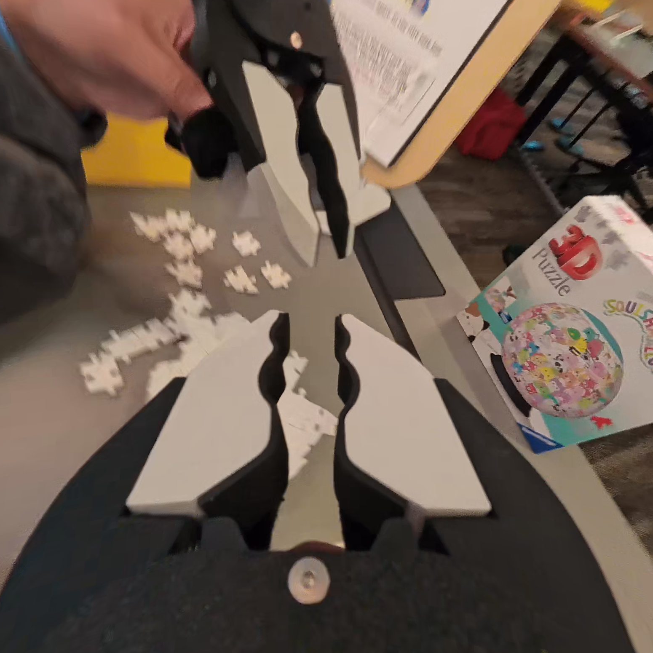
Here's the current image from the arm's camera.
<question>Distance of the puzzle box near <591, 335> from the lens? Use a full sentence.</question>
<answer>In camera coordinates, the puzzle box near <591, 335> has a depth of 32.7 cm.</answer>
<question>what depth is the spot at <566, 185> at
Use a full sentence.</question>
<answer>The spot at <566, 185> sits 236.6 cm from the camera.</answer>
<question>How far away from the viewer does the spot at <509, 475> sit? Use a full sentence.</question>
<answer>The spot at <509, 475> sits 6.9 cm from the camera.</answer>
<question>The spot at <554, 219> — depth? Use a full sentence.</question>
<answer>The distance between the lens and the spot at <554, 219> is 219.5 cm.</answer>
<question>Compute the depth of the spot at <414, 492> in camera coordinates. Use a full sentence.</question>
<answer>Looking through the camera, the spot at <414, 492> is about 6.4 cm away.</answer>
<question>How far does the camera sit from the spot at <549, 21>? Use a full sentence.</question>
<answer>From the viewpoint of this photo, the spot at <549, 21> is 436.8 cm away.</answer>
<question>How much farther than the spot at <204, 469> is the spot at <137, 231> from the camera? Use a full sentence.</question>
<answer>Along the optical axis, the spot at <137, 231> lies beyond the spot at <204, 469> by 32.1 cm.</answer>
